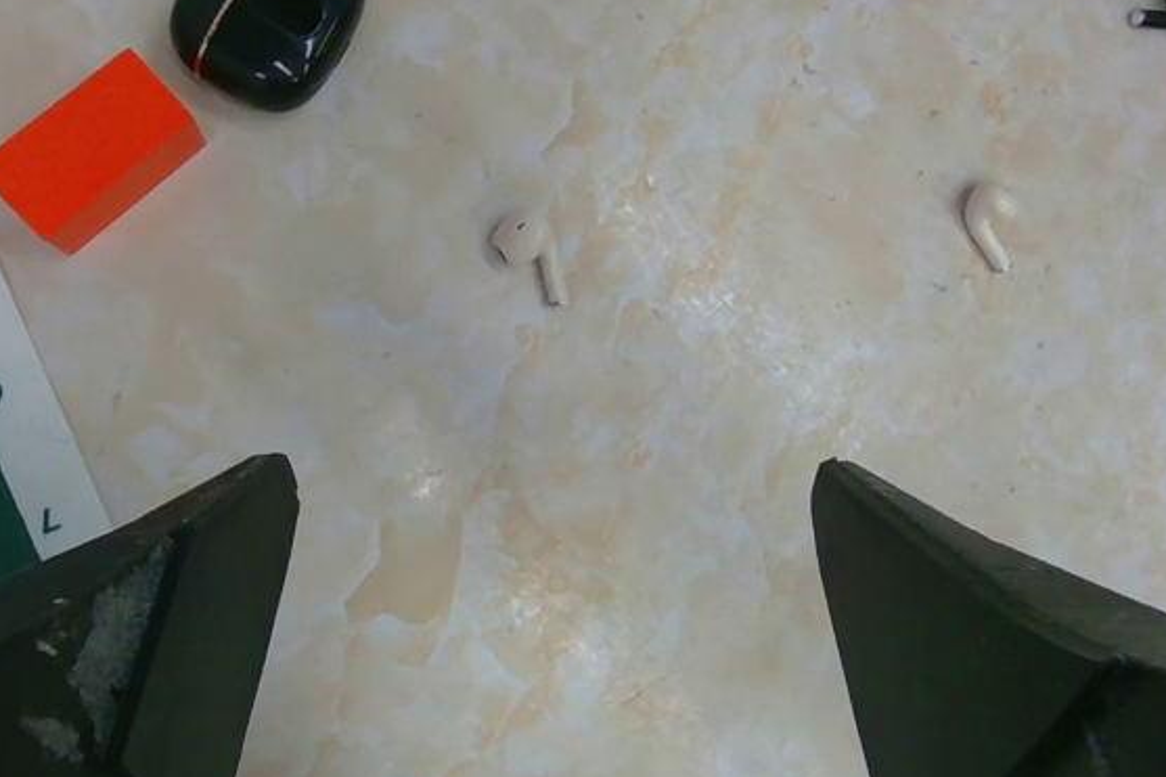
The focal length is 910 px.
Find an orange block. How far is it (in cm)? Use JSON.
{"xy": [116, 137], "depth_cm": 23.4}
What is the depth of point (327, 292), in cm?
26.8
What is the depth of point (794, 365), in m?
0.301
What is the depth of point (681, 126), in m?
0.296
